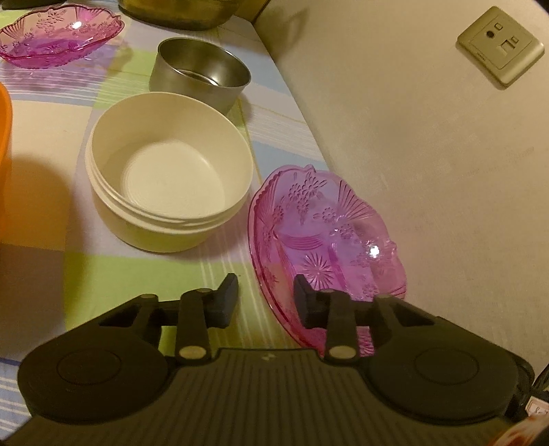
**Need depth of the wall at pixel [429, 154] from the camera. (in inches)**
~9.2 in

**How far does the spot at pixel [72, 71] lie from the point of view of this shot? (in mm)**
~188 mm

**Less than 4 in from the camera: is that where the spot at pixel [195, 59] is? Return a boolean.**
false

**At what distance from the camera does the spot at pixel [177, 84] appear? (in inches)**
~8.3 in

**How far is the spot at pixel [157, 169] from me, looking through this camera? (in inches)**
~7.7 in

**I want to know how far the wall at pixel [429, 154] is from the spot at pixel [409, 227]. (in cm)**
~8.5 cm

